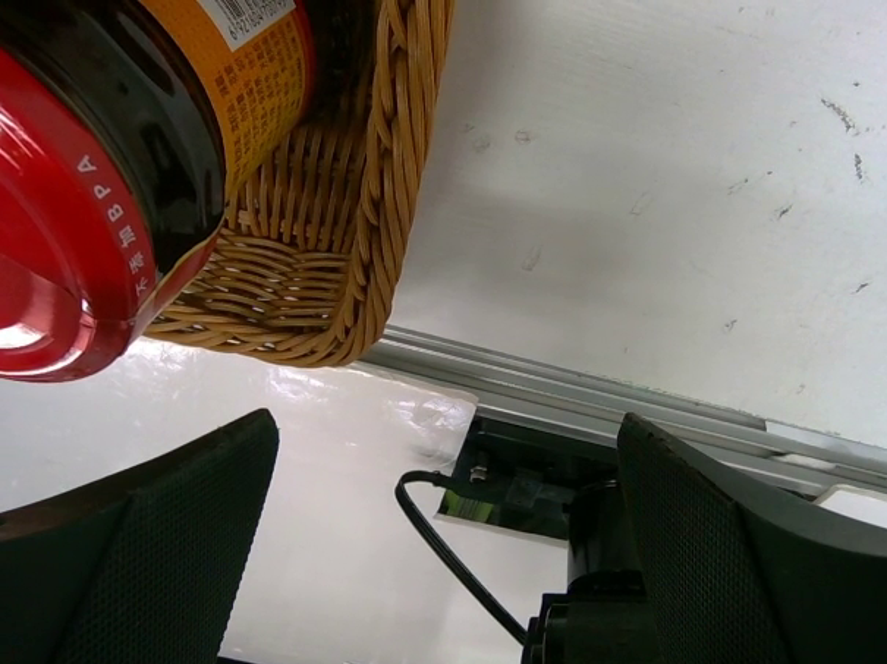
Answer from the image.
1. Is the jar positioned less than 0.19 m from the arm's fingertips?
Yes.
